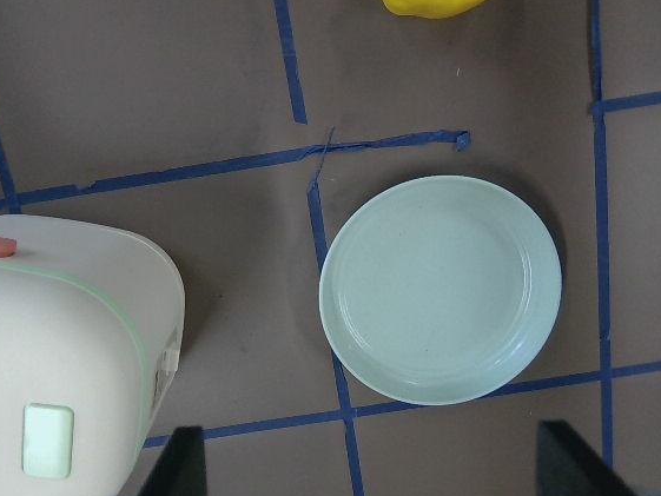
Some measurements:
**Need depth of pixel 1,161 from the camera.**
44 cm.

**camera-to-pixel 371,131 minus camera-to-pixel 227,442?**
-7 cm.

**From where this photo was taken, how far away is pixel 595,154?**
44 cm.

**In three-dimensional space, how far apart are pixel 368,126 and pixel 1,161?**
30 cm.

